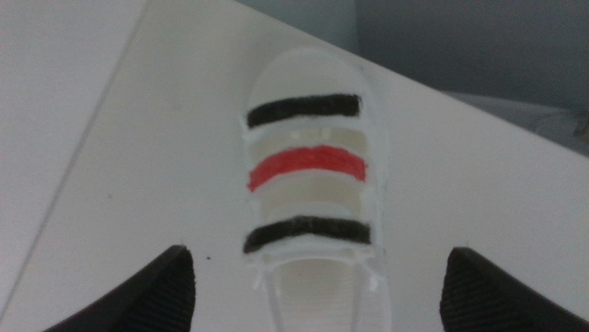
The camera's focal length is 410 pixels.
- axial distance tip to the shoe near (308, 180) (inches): 1.8
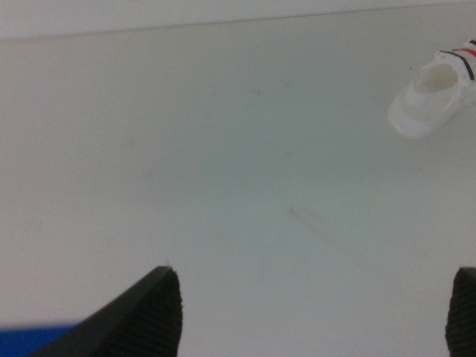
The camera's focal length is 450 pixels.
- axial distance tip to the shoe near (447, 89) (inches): 12.0
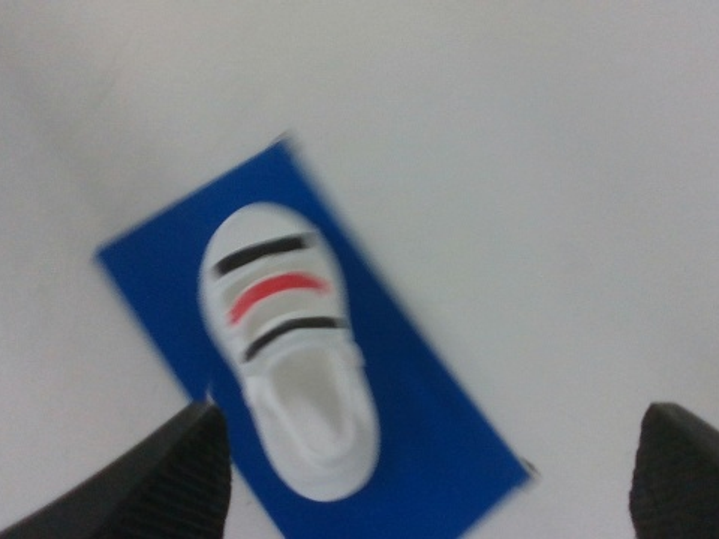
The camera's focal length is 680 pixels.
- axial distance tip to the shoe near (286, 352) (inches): 4.7
